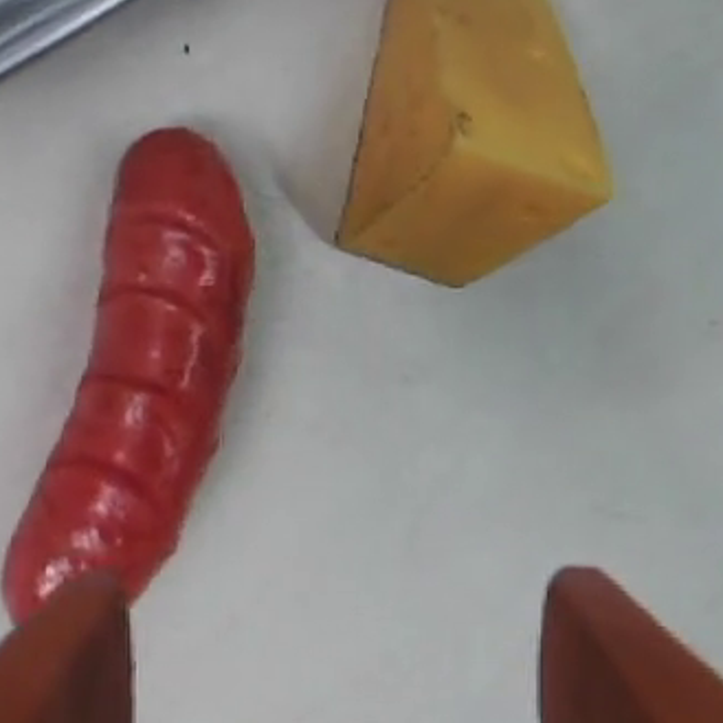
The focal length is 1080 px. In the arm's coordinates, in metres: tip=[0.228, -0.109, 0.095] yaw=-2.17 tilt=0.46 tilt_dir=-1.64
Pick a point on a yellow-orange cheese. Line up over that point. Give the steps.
Yellow-orange cheese: pixel (471, 108)
Going straight down, the gripper lands at: (166, 500)
Error right in the image ≈ 0.054 m
Error up in the image ≈ 0.067 m
Image right, in the arm's axes = (cos(yaw), sin(yaw)) = (cos(-2.17), sin(-2.17)) = (-0.564, -0.826)
Image up, in the arm's axes = (-sin(yaw), cos(yaw)) = (0.826, -0.564)
Move = error right × image right + error up × image up = 0.054 × (-0.564, -0.826) + 0.067 × (0.826, -0.564) = (0.025, -0.082) m
Target = tip + move = (0.228, -0.109) + (0.025, -0.082) = (0.253, -0.191) m
Length of the move = √(0.025² + (-0.082)²) = 0.086 m
Lined up before the move (within 0.02 m)? 0.086 ≥ 0.02, so no
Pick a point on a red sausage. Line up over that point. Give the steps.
Red sausage: pixel (146, 370)
Going straight down, the gripper lands at: (166, 500)
Error right in the image ≈ -0.003 m
Error up in the image ≈ 0.022 m
Image right, in the arm's axes = (cos(yaw), sin(yaw)) = (cos(-2.17), sin(-2.17)) = (-0.564, -0.826)
Image up, in the arm's axes = (-sin(yaw), cos(yaw)) = (0.826, -0.564)
Move = error right × image right + error up × image up = -0.003 × (-0.564, -0.826) + 0.022 × (0.826, -0.564) = (0.020, -0.010) m
Target = tip + move = (0.228, -0.109) + (0.020, -0.010) = (0.248, -0.119) m
Length of the move = √(0.020² + (-0.010)²) = 0.022 m
Lined up before the move (within 0.02 m)? 0.022 ≥ 0.02, so no
